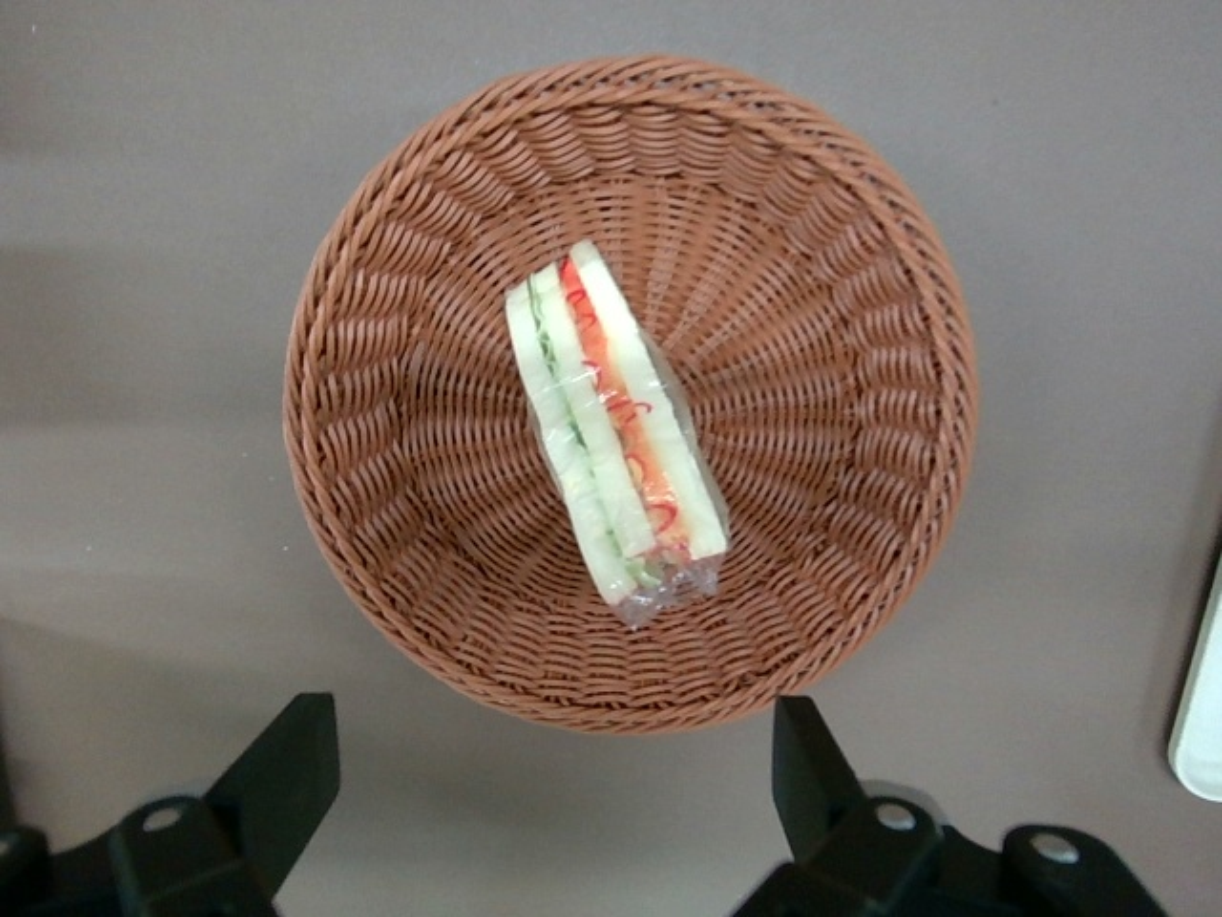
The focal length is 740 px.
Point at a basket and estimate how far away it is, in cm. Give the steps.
Location: (384, 365)
Opposite edges: (293, 469), (967, 324)
Size in the image = √((967 − 293)² + (469 − 324)²) = 689 px
Physical size ≈ 28.7 cm
Depth = focal length × physical size ÷ size in the image = 740 × 28.7 ÷ 689 = 30.8 cm
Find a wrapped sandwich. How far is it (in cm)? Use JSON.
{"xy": [613, 449], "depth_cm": 26.7}
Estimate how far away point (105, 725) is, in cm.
42.0
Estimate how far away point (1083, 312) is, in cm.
35.4
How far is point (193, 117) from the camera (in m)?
0.329
